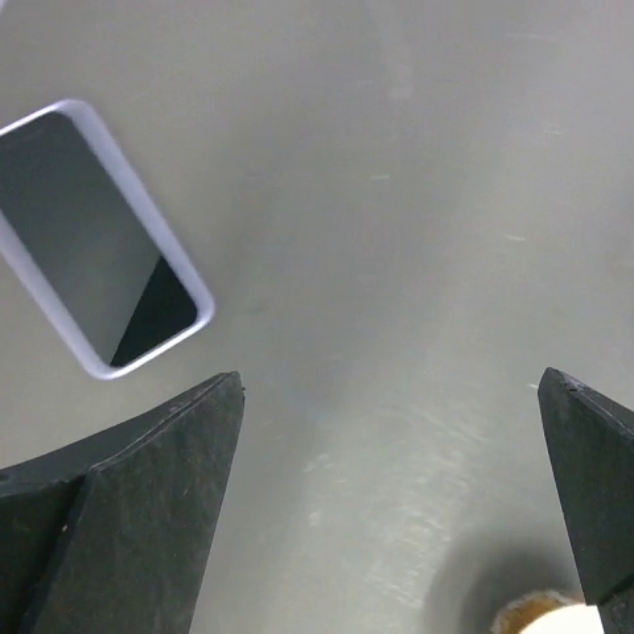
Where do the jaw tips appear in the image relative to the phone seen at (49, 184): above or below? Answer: below
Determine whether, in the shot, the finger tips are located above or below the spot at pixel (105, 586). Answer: above
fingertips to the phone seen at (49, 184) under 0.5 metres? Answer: yes
